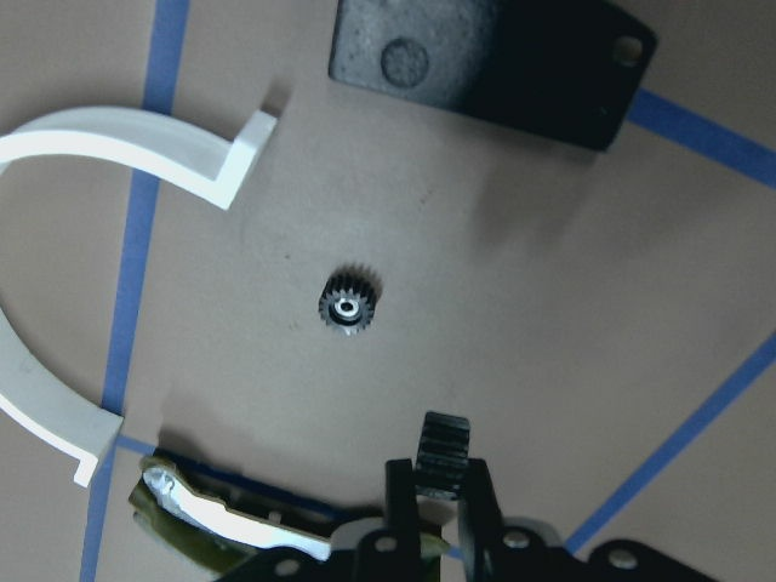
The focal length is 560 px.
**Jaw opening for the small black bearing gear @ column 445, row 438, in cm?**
My estimate is 1.3 centimetres.

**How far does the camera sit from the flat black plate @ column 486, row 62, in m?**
Maybe 0.154 metres.

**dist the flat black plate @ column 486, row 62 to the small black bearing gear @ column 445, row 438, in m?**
~0.103 metres

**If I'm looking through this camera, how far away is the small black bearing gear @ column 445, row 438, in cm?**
15.1 centimetres from the camera.

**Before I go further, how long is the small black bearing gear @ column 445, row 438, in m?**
My estimate is 0.022 metres.

